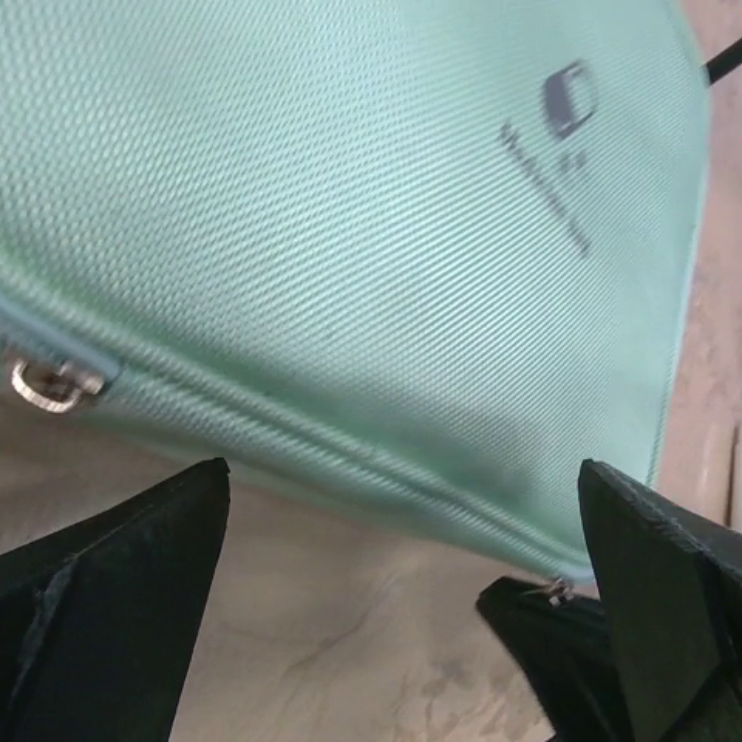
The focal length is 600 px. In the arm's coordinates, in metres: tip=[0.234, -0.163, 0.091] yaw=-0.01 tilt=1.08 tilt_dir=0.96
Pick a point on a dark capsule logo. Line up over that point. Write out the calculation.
Dark capsule logo: at (568, 91)
Spot straight below the gripper: (401, 475)
Offset right in the picture ≈ 0.064 m
Offset up in the picture ≈ 0.113 m
Picture right, in the arm's axes = (cos(yaw), sin(yaw)) = (cos(-0.01), sin(-0.01)) = (1.000, -0.010)
Picture up, in the arm's axes = (-sin(yaw), cos(yaw)) = (0.010, 1.000)
Move = offset right * picture right + offset up * picture up = 0.064 * (1.000, -0.010) + 0.113 * (0.010, 1.000) = (0.065, 0.112) m
New position = tip + move = (0.234, -0.163) + (0.065, 0.112) = (0.299, -0.051) m
Length of the move = sqrt(0.065^2 + 0.112^2) = 0.129 m
Already lined up (within 0.02 m)? 0.129 >= 0.02, so no
